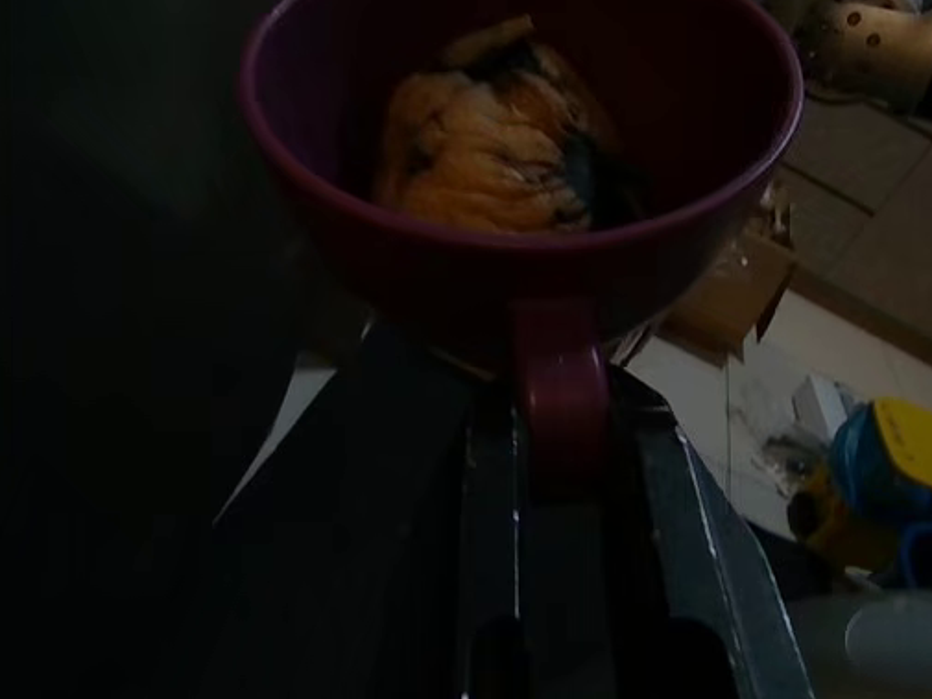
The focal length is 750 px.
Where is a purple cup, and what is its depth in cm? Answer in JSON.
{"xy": [525, 275], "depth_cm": 10.2}
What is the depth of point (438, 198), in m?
0.167
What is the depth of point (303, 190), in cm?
10.4
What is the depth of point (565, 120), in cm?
16.7
